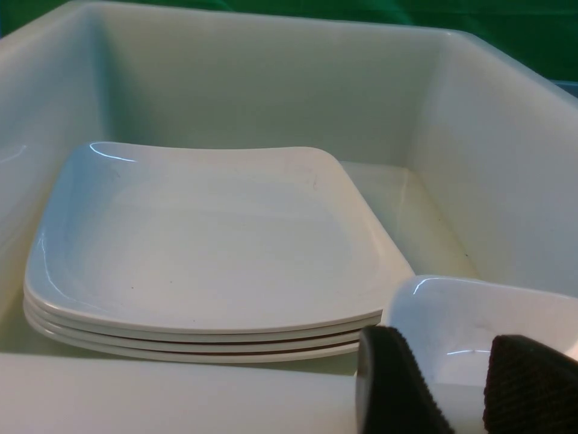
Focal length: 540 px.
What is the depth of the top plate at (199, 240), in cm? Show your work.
True size ≈ 23.3 cm
Edges: (37, 234), (393, 244)
Size in pixels = sqrt((393 - 37)^2 + (244 - 234)^2) = 356 px
Distance = focal length * true size / size in pixels = 540 * 23.3 / 356 = 35.3 cm
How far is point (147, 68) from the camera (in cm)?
53.5
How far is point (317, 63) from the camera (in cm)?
53.5
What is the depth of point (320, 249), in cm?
38.0
